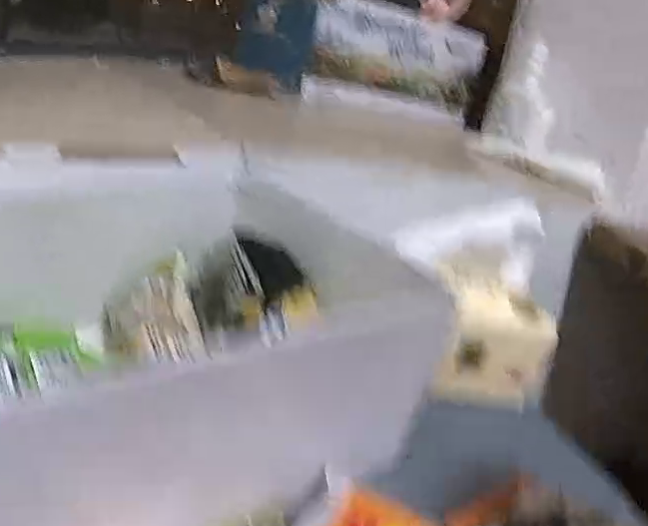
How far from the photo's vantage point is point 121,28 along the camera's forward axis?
0.89m

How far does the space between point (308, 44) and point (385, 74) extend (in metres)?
0.13

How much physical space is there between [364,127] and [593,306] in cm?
40.6

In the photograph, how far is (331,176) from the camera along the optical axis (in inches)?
20.11

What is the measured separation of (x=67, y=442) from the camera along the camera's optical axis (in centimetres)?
18.1

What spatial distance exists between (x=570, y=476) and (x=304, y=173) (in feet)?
1.02

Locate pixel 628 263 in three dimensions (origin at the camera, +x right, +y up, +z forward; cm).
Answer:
(36.1, 1.7, 66.9)

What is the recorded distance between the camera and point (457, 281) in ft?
1.47

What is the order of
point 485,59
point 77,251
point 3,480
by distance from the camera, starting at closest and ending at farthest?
point 3,480
point 77,251
point 485,59

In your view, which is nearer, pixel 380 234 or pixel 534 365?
pixel 534 365

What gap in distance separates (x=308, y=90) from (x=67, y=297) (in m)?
0.52

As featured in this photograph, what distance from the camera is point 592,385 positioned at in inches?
36.98

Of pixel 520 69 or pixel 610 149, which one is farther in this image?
pixel 520 69

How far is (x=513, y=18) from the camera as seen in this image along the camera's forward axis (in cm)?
90.7

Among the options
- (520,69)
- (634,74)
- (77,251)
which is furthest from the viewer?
(520,69)

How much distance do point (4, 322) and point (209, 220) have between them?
6.44 inches

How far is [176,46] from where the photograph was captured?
3.095 feet

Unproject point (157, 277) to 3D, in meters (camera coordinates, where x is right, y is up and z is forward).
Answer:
(-0.108, -0.008, 0.393)

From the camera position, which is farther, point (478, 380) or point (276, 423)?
point (478, 380)

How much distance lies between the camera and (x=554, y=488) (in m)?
0.39

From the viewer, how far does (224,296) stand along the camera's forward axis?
0.38 m

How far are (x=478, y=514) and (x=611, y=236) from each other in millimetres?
503

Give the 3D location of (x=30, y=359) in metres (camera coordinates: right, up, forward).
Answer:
(-0.157, -0.048, 0.300)
